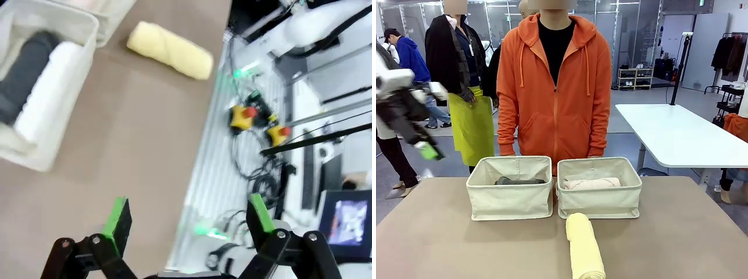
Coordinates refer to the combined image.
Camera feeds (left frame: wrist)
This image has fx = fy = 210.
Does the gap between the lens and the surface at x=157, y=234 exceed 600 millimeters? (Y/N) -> N
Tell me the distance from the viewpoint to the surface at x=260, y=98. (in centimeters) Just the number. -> 84
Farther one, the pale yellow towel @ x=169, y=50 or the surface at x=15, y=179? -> pale yellow towel @ x=169, y=50
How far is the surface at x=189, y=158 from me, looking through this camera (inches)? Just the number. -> 20
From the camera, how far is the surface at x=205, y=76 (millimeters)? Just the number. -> 527
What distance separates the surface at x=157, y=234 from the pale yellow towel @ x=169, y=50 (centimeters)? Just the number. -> 43
